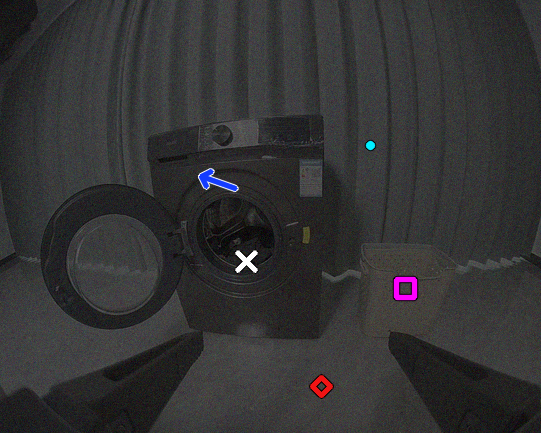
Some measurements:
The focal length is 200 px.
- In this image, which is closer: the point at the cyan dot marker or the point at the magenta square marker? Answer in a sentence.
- Of the two, the point at the cyan dot marker and the point at the magenta square marker, the one nearest the camera is the point at the magenta square marker.
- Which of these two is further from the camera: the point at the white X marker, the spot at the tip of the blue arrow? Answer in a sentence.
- Of the point at the white X marker and the spot at the tip of the blue arrow, the one with the larger depth is the point at the white X marker.
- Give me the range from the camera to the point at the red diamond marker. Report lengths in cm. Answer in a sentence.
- Looking through the camera, the point at the red diamond marker is about 50.7 cm away.
